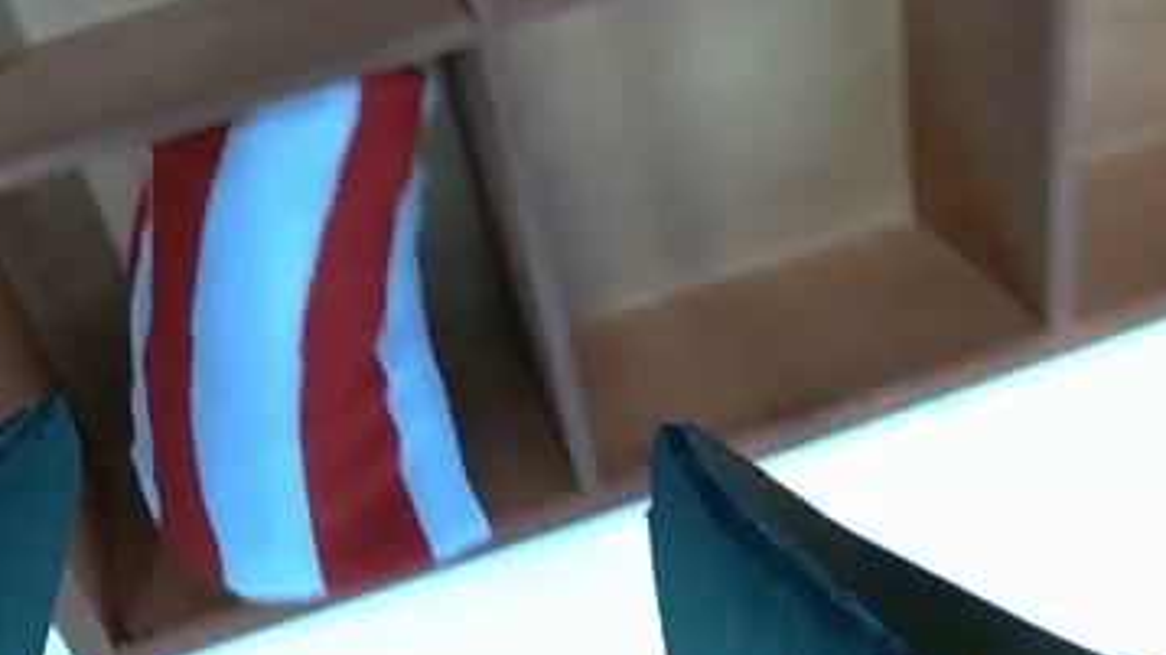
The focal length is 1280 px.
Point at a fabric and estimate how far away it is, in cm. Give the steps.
Position in the image: (294, 438)
Edges: (135, 362), (425, 325)
Apparent size = √((425 − 135)² + (362 − 325)²) = 292 px
Actual size ≈ 4.5 cm
Depth = focal length × actual size / apparent size = 1280 × 4.5 / 292 = 19.7 cm
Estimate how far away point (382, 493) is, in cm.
19.6
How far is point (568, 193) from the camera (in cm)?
23.1
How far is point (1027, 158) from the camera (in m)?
0.21
